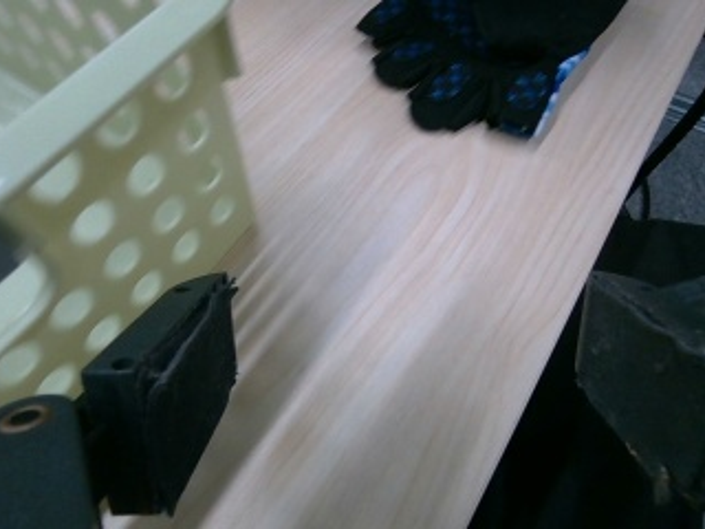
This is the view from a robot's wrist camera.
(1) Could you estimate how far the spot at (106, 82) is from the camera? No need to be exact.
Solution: Approximately 0.08 m.
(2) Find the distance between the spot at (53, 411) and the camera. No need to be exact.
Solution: Approximately 0.06 m.
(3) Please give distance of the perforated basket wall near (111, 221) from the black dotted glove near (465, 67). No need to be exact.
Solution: Approximately 0.15 m.
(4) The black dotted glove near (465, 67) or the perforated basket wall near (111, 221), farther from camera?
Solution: The black dotted glove.
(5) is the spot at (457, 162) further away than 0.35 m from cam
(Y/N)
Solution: N.
